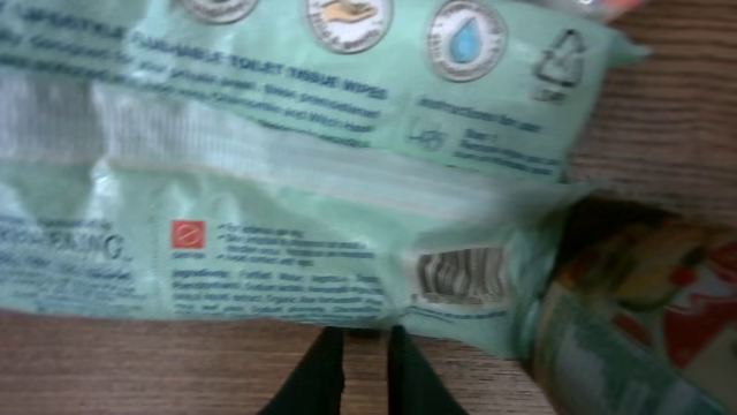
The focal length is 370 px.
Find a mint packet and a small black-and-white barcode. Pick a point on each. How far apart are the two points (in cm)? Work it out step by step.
Mint packet: at (188, 213), depth ≈ 7.9 cm
Small black-and-white barcode: at (458, 272), depth ≈ 8.9 cm
Offset across the image ≈ 6.1 cm
Depth offset = 8.9 - 7.9 = 1.0 cm
Straight-line distance = sqrt(offset across the image^2 + depth offset^2) = sqrt(6.1^2 + 1.0^2) = 6.2 cm
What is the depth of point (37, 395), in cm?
10.1
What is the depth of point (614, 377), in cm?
6.7
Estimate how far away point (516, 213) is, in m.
0.088
